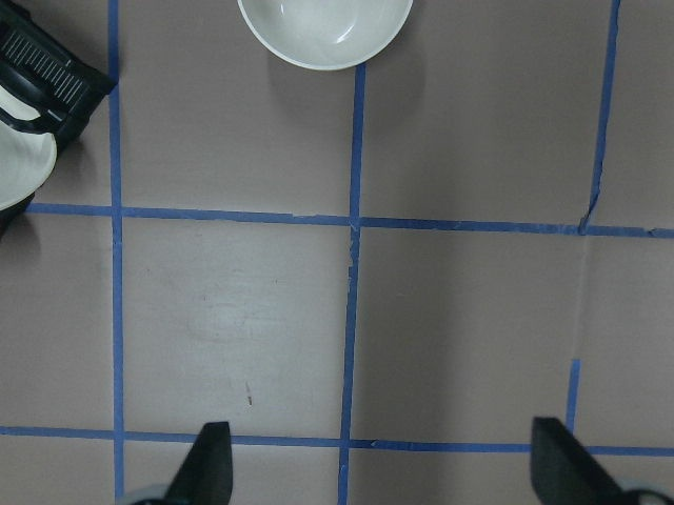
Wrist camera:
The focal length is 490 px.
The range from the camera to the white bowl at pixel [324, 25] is 46 cm.
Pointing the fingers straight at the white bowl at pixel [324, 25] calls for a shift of 3 cm left and 24 cm up.
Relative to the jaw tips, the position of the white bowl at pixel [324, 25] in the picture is higher.
